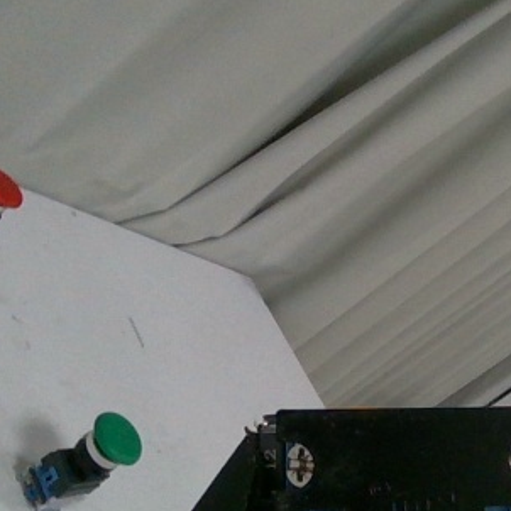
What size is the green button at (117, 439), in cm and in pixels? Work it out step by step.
Physical size ≈ 3.3 cm
Opposite edges: (117, 413), (117, 462)
Apparent size = 462 - 413 = 49 px
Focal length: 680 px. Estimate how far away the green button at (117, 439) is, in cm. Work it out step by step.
Distance from the camera = focal length × physical size / apparent size = 680 × 3.3 / 49 = 45.8 cm
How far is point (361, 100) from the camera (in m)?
0.74
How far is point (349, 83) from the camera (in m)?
0.75
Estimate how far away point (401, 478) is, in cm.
8.1
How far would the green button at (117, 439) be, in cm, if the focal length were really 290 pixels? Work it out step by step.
Distance from the camera = focal length × physical size / apparent size = 290 × 3.3 / 49 = 19.5 cm
